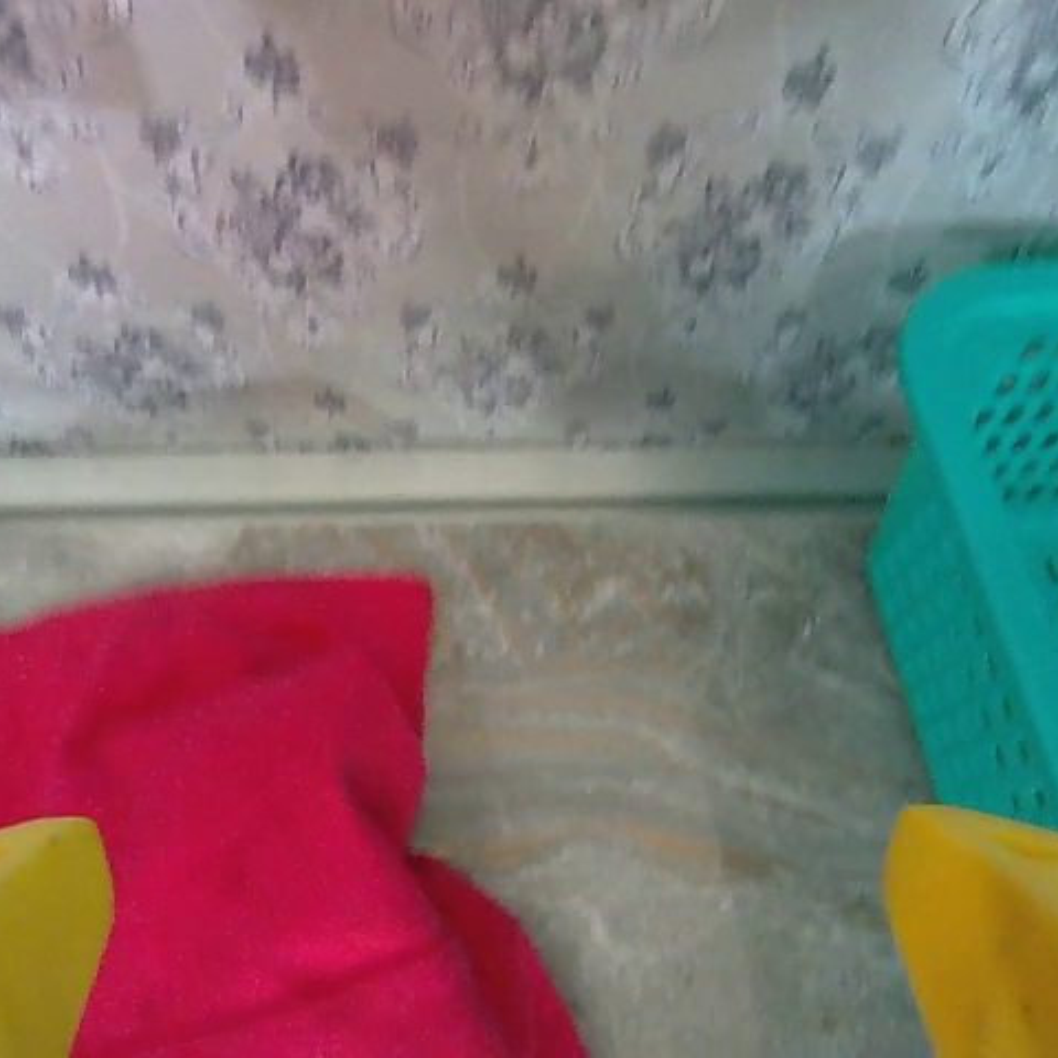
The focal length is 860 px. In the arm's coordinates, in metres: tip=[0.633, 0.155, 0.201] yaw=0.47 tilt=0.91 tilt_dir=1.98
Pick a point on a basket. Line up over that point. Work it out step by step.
Basket: at (1050, 523)
Where the gripper would land: (458, 920)
Offset right in the image: about 0.211 m
Offset up in the image: about 0.125 m
Image right, in the arm's axes = (cos(yaw), sin(yaw)) = (cos(0.47), sin(0.47)) = (0.892, 0.453)
Image up, in the arm's axes = (-sin(yaw), cos(yaw)) = (-0.453, 0.892)
Move = offset right * image right + offset up * image up = 0.211 * (0.892, 0.453) + 0.125 * (-0.453, 0.892) = (0.132, 0.207) m
New position = tip + move = (0.633, 0.155) + (0.132, 0.207) = (0.765, 0.362) m
Length of the move = sqrt(0.132^2 + 0.207^2) = 0.246 m
Lined up already (within 0.02 m)? 0.246 >= 0.02, so no
